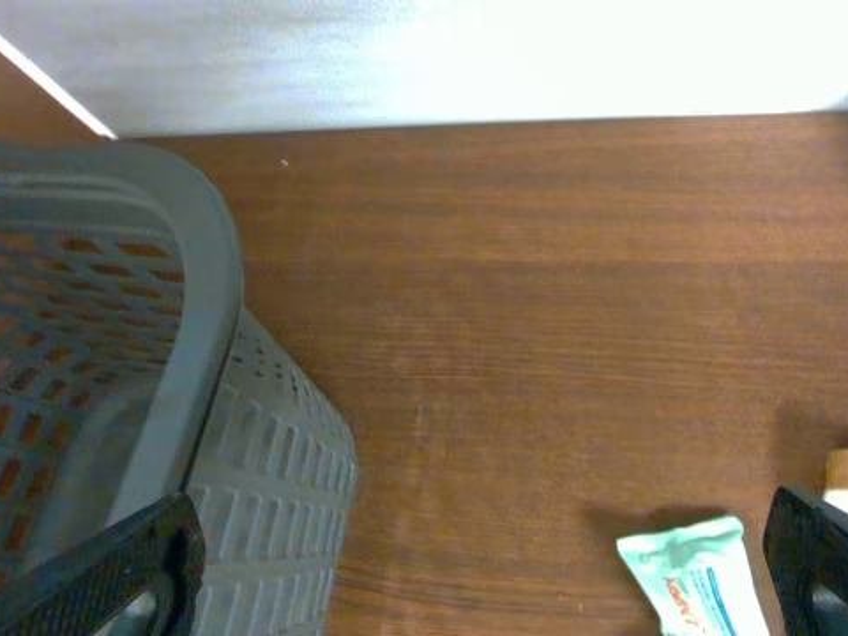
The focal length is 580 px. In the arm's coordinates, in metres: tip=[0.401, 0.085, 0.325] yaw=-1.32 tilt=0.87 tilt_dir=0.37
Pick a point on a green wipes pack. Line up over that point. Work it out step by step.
Green wipes pack: pixel (688, 562)
Going straight down, the gripper lands at: (554, 557)
Error right in the picture ≈ 0.085 m
Error up in the picture ≈ -0.004 m
Picture right, in the arm's axes = (cos(yaw), sin(yaw)) = (cos(-1.32), sin(-1.32)) = (0.248, -0.969)
Picture up, in the arm's axes = (-sin(yaw), cos(yaw)) = (0.969, 0.248)
Move = error right × picture right + error up × picture up = 0.085 × (0.248, -0.969) + (-0.004) × (0.969, 0.248) = (0.017, -0.083) m
Target = tip + move = (0.401, 0.085) + (0.017, -0.083) = (0.418, 0.002) m
Distance to move = √(0.017² + (-0.083)²) = 0.085 m
Lined up before the move (within 0.02 m)? 0.085 ≥ 0.02, so no
